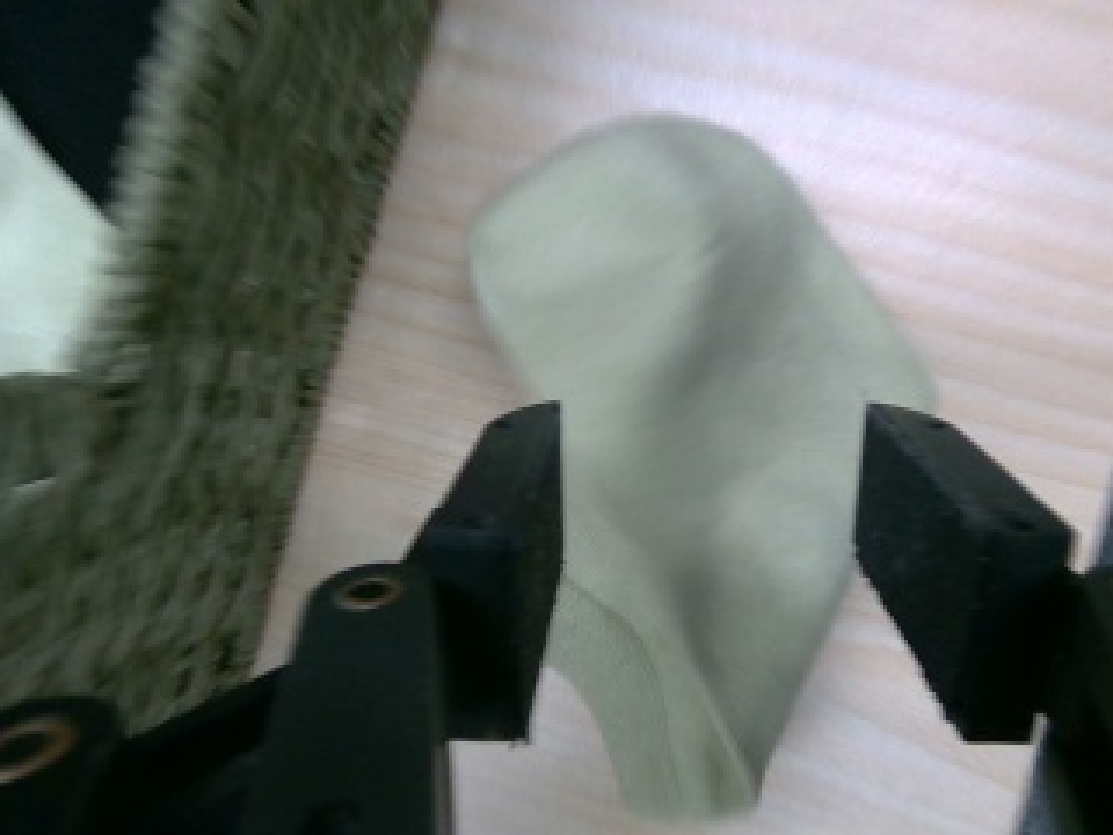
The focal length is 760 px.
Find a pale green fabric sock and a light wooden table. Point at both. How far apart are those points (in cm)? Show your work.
Pale green fabric sock: pixel (700, 433), depth ≈ 15.7 cm
Light wooden table: pixel (993, 158), depth ≈ 15.7 cm
Gap in the image plane ≈ 8.4 cm
Depth gap = 15.7 − 15.7 = 0.0 cm
Distance = √(gap in the image plane² + depth gap²) = √(8.4² + 0.0²) = 8.4 cm
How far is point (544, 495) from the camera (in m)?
0.085
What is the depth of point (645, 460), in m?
0.155
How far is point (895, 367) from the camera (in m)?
0.157
